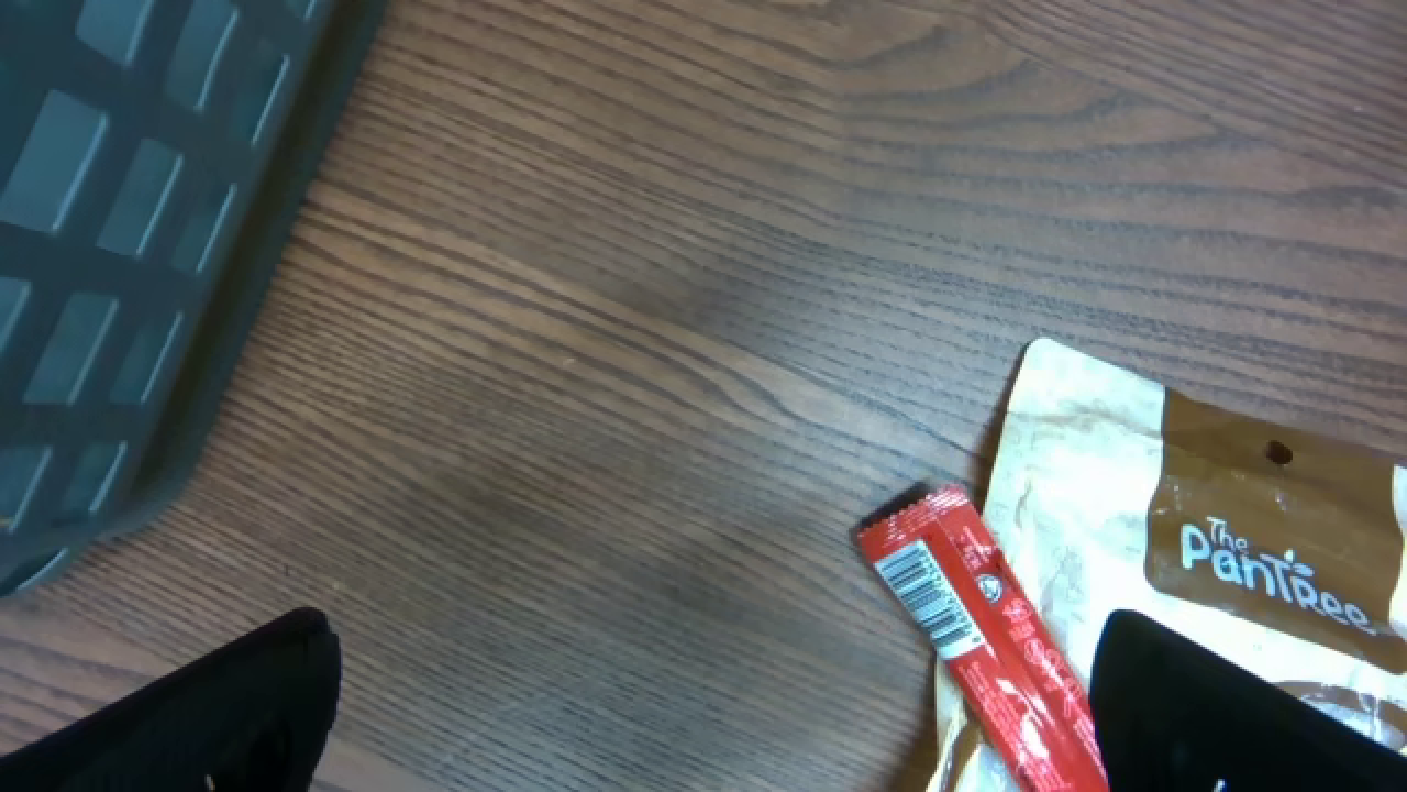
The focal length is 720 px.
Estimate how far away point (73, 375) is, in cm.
15.4
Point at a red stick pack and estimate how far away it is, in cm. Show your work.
Position in the image: (931, 548)
Opposite edges: (955, 678), (1040, 624)
Size in the image = sqrt((1040 - 955)**2 + (678 - 624)**2) = 101 px
True size ~ 2.8 cm
Depth = focal length * true size / size in the image = 720 * 2.8 / 101 = 20.0 cm
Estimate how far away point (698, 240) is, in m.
0.23
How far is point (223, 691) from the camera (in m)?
0.07
